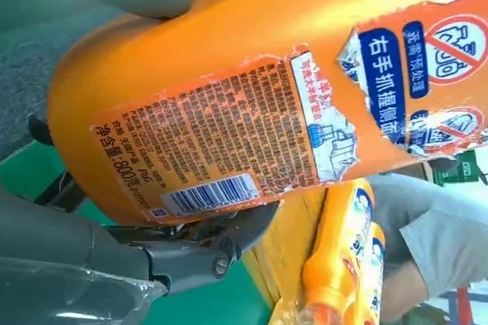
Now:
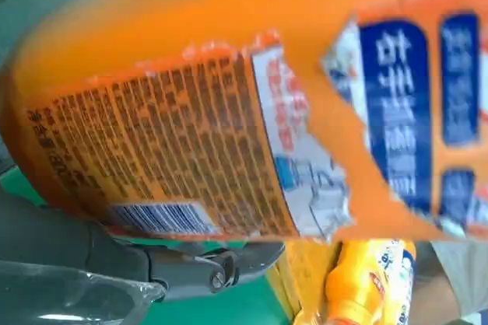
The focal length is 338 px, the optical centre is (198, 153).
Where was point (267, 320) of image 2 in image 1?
[248, 309]
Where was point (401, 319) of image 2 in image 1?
[374, 303]
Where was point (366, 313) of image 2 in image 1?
[341, 297]
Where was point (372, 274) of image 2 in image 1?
[345, 260]
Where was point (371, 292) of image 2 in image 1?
[345, 277]
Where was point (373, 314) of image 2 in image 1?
[348, 297]
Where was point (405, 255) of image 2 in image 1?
[374, 242]
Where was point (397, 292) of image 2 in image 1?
[369, 278]
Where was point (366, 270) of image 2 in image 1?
[339, 256]
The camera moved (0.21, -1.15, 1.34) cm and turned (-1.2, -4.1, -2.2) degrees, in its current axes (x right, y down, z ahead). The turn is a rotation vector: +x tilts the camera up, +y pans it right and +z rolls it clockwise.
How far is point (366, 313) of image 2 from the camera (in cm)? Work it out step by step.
In image 1: (341, 297)
Lens distortion: small
Corrected for the turn = (341, 297) rotated by (1.2, 4.1, 2.2) degrees = (363, 299)
Disparity in y = 299 - 313 = -14 px
Pixels from centre = 299 - 153 = 146 px
Depth = (focal length * move down - pixels from centre * move ahead) / disparity = (338 * (-1.15) - 146 * 1.34) / (-14) = (-388.7 - 195.64) / (-14) = -584.34 / (-14) = 41.7 cm
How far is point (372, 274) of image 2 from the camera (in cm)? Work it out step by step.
In image 1: (345, 260)
Lens distortion: small
Corrected for the turn = (345, 260) rotated by (1.2, 4.1, 2.2) degrees = (369, 262)
Disparity in y = 262 - 274 = -12 px
Pixels from centre = 262 - 153 = 109 px
Depth = (focal length * move down - pixels from centre * move ahead) / disparity = (338 * (-1.15) - 109 * 1.34) / (-12) = (-388.7 - 146.06) / (-12) = -534.76 / (-12) = 44.6 cm
